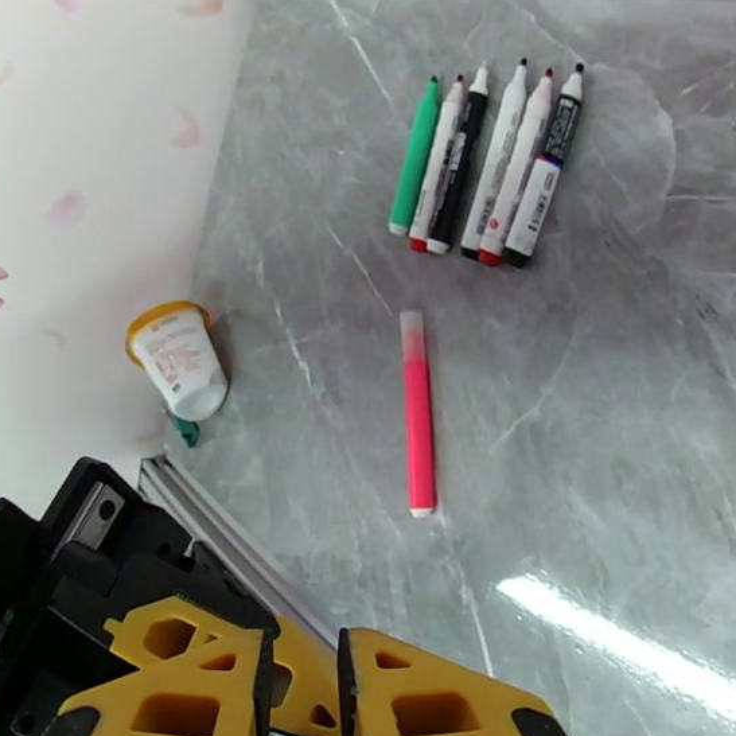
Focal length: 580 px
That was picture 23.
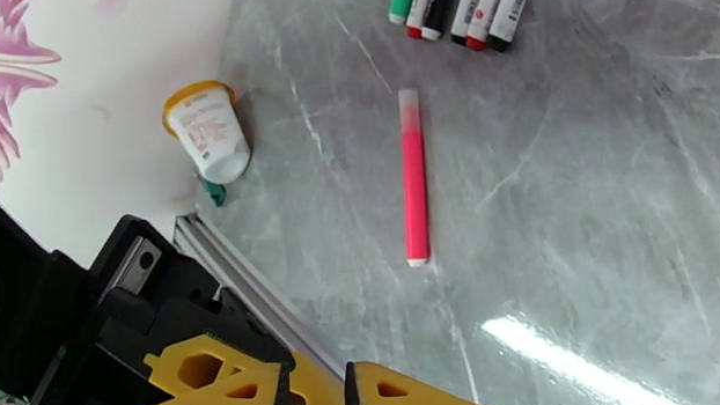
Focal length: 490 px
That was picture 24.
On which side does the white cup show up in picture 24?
Left
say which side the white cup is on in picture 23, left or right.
Left
